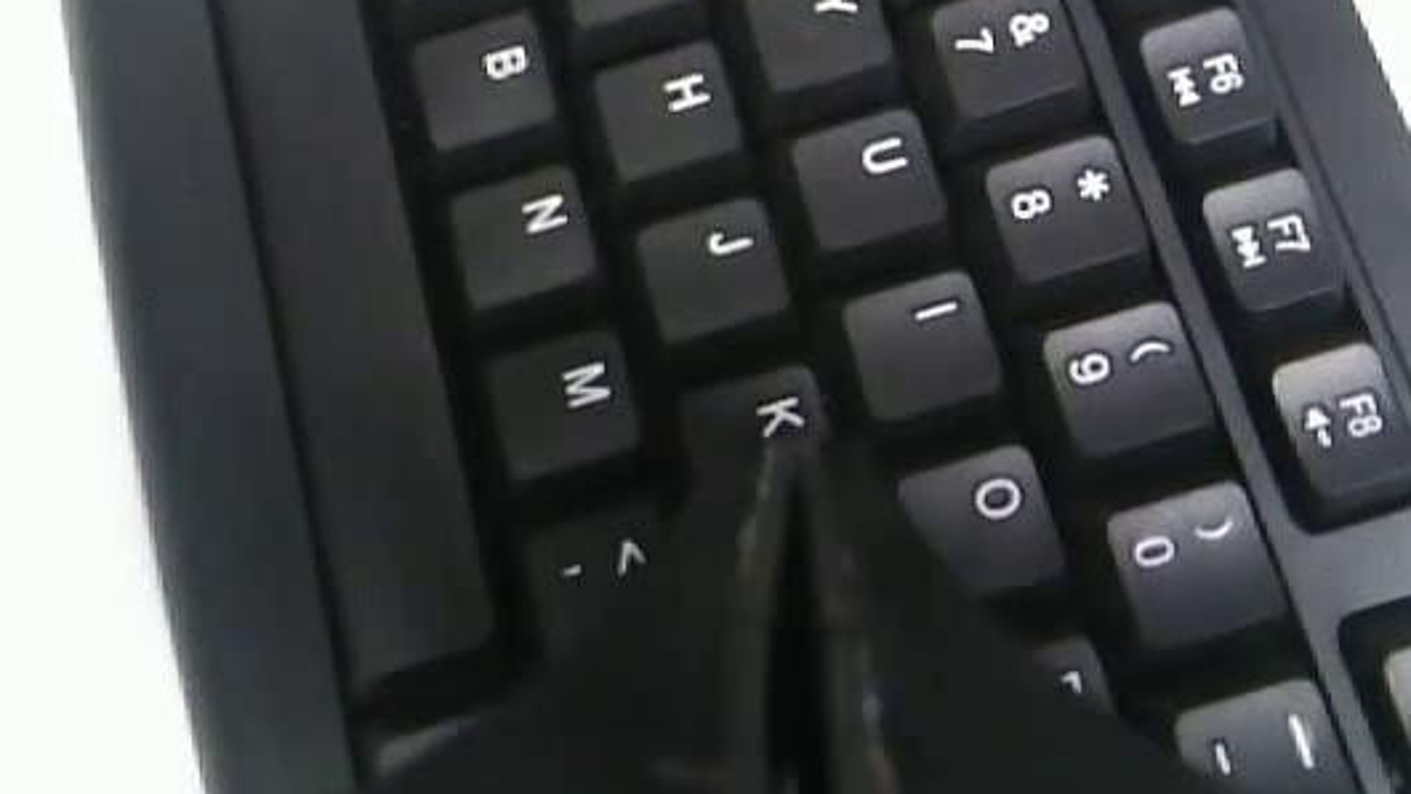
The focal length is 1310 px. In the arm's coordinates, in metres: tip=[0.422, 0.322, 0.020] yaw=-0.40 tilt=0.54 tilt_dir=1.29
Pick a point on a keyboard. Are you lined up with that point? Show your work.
Keyboard: pixel (626, 62)
Going straight down, the gripper lands at: (796, 592)
Error right in the image: about -0.020 m
Error up in the image: about 0.057 m
Image right, in the arm's axes = (cos(yaw), sin(yaw)) = (cos(-0.40), sin(-0.40)) = (0.921, -0.389)
Image up, in the arm's axes = (-sin(yaw), cos(yaw)) = (0.389, 0.921)
Move = error right * image right + error up * image up = -0.020 * (0.921, -0.389) + 0.057 * (0.389, 0.921) = (0.004, 0.060) m
Goal = tip + move = (0.422, 0.322) + (0.004, 0.060) = (0.426, 0.382) m
Distance to move = sqrt(0.004^2 + 0.060^2) = 0.060 m
Lined up (within 0.02 m)? 0.060 >= 0.02, so no
